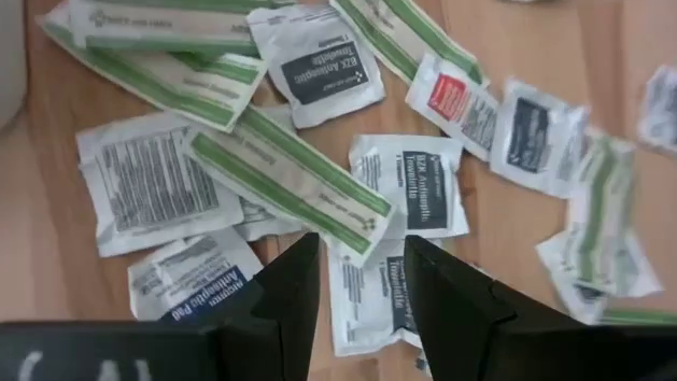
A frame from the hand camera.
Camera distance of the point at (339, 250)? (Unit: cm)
I'd estimate 15.2 cm.

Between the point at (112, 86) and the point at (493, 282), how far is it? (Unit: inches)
I'd say 6.0 in.

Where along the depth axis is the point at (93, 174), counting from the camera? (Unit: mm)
133 mm or so.

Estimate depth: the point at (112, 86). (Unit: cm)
Estimated at 14.0 cm.

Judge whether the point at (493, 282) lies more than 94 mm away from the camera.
no

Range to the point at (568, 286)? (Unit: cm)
17.4 cm.

